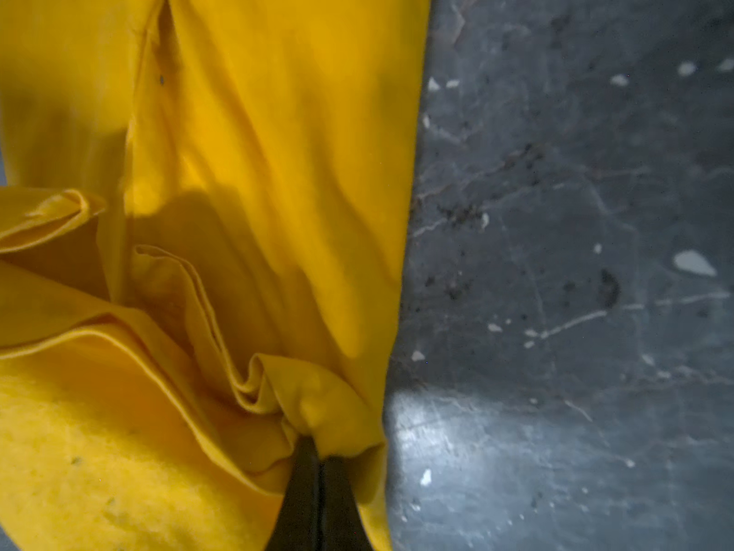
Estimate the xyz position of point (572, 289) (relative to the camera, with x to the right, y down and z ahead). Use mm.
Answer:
(61, 4, 103)

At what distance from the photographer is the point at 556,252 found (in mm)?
102

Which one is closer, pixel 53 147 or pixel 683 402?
pixel 683 402

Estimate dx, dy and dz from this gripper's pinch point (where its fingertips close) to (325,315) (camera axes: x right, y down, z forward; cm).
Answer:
(-0.3, -3.7, 1.4)

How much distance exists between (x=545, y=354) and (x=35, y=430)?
0.554ft

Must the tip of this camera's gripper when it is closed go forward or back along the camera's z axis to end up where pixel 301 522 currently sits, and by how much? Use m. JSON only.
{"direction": "back", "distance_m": 0.032}

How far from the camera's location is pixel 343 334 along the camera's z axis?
0.108 m

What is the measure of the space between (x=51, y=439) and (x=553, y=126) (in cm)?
18.2

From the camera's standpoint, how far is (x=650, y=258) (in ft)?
0.321

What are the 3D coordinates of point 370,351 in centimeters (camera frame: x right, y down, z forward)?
(0.0, 2.5, 11.0)

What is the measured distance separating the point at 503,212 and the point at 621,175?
3.0 centimetres

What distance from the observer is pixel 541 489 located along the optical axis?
113mm

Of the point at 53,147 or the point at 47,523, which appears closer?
the point at 47,523

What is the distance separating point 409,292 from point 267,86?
0.081m

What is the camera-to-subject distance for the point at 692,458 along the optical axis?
0.104 meters

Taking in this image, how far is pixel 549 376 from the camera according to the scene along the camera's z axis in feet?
0.353

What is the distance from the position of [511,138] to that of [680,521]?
0.390 ft

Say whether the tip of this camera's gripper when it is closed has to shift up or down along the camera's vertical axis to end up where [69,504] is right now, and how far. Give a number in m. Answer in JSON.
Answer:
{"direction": "down", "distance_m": 0.026}

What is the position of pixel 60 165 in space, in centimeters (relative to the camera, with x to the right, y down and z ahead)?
(-13.9, -4.7, 12.3)

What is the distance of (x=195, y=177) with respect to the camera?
110mm

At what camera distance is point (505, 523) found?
11.8cm

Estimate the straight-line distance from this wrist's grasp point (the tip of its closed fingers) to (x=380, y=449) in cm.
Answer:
2.0

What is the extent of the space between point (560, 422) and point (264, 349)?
0.103 m

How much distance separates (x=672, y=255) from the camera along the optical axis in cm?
9.7
